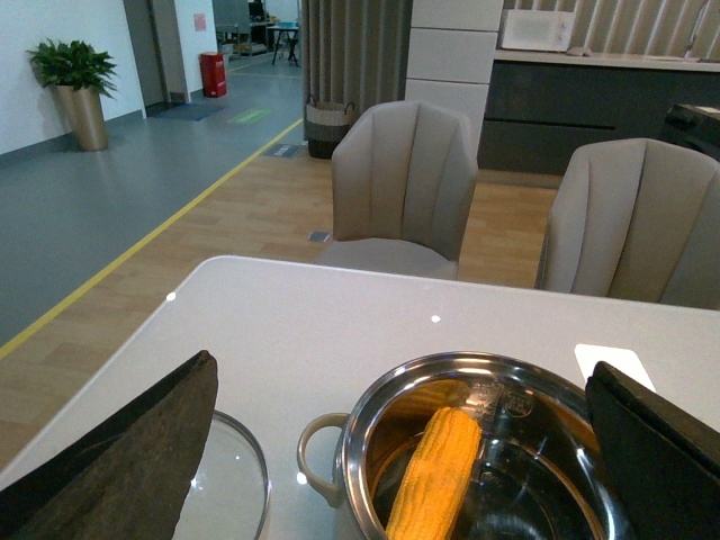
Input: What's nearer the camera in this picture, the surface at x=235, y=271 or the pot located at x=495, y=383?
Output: the pot located at x=495, y=383
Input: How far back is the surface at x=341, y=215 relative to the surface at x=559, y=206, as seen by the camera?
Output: 47.5 cm
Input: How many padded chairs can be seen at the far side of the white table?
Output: There are two padded chairs.
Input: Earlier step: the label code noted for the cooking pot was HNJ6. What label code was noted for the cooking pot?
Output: The label code noted for the cooking pot was HNJ6.
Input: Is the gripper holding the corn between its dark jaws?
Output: No, the gripper is not holding the corn.
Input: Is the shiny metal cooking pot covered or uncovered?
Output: The metal cooking pot is uncovered.
